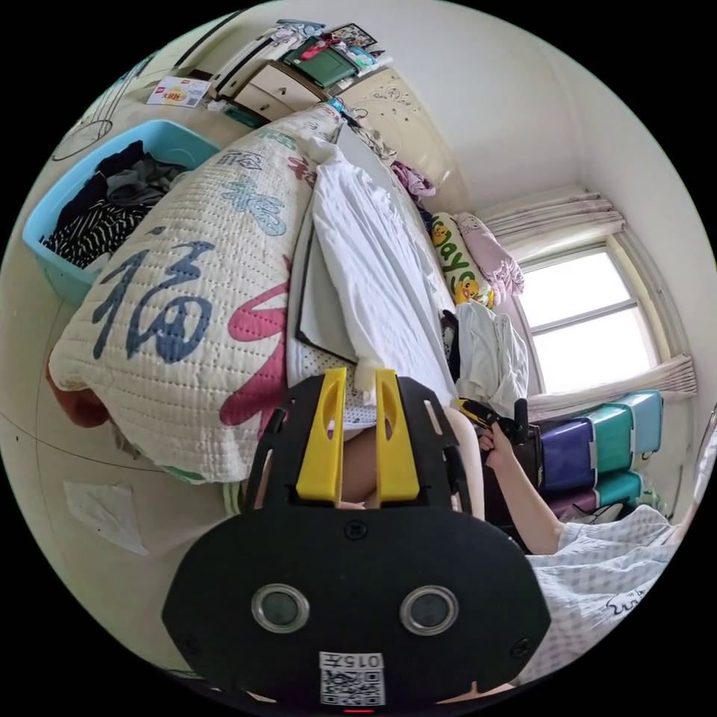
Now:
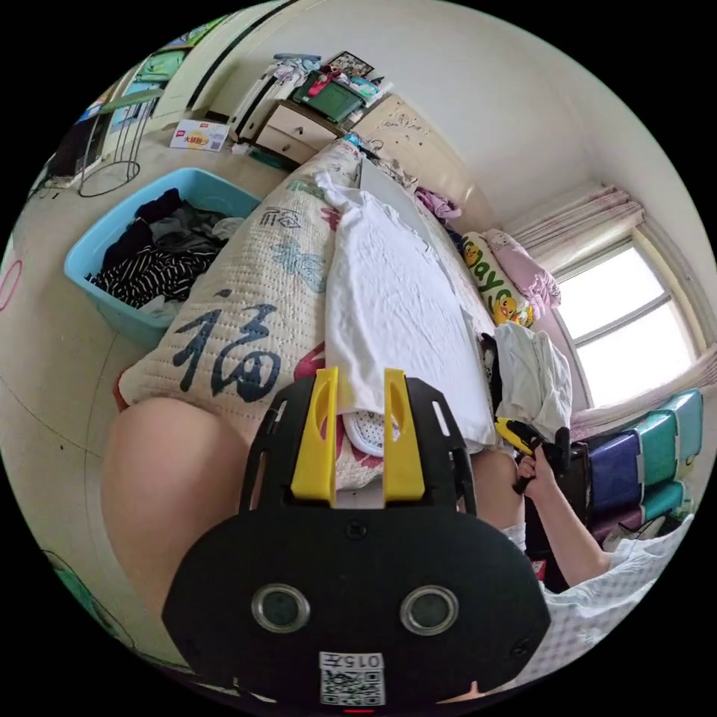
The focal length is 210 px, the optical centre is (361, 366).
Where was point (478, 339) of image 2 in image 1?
[439, 316]
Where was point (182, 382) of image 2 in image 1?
[96, 343]
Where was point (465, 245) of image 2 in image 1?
[435, 224]
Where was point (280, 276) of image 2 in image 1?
[226, 213]
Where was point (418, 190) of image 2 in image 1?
[395, 163]
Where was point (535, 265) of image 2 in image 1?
[502, 252]
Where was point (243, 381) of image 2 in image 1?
[164, 335]
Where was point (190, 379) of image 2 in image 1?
[104, 338]
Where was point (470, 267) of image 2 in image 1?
[436, 246]
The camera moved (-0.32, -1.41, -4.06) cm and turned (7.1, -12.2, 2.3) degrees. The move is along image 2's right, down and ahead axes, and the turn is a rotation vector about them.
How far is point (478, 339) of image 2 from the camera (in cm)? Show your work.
Same point in image 1: (439, 316)
Lens distortion: too large to triangulate
Depth by eye ≈ 77.5 cm
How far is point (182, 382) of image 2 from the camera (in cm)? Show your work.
Same point in image 1: (96, 343)
Lens distortion: too large to triangulate
Depth by eye ≈ 14.6 cm
